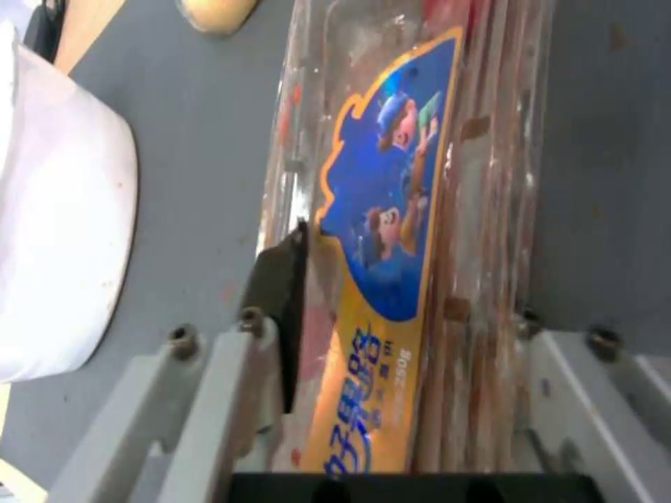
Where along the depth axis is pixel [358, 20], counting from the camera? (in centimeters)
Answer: 14.7 cm.
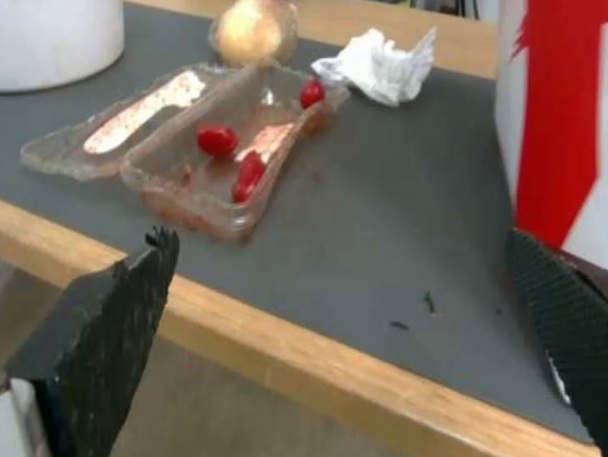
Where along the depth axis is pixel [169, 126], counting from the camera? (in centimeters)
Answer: 32.2 cm.
